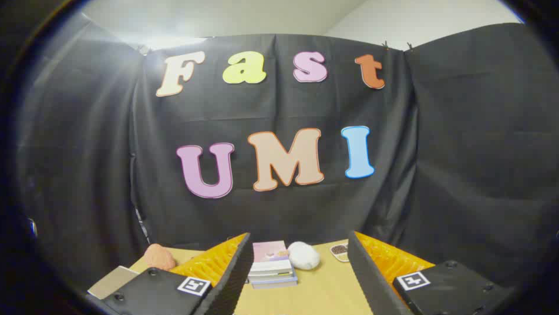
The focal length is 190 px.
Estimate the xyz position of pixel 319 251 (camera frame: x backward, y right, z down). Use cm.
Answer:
(-78.7, 17.6, 50.6)

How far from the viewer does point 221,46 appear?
3.123 ft

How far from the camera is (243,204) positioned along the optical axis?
94.0 centimetres

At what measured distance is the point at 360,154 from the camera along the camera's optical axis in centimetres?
97.3

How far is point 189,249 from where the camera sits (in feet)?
2.926

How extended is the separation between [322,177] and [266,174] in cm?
28.4

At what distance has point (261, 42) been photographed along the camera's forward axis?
0.972 metres

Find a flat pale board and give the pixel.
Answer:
(111, 281)

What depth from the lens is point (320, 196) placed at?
3.144 ft

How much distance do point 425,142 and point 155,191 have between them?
1556 millimetres

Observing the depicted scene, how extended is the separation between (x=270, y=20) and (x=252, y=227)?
8.402ft

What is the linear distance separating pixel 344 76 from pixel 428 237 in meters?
1.183

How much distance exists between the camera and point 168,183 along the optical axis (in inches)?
35.87

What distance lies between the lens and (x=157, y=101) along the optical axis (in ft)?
2.966

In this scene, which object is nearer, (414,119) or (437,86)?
(437,86)

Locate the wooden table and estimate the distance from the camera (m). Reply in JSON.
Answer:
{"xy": [327, 301], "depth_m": 0.423}

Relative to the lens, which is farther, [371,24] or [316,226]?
[371,24]

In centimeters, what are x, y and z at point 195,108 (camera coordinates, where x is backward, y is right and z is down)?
(-92.8, -45.3, -29.6)

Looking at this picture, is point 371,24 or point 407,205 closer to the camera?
point 407,205
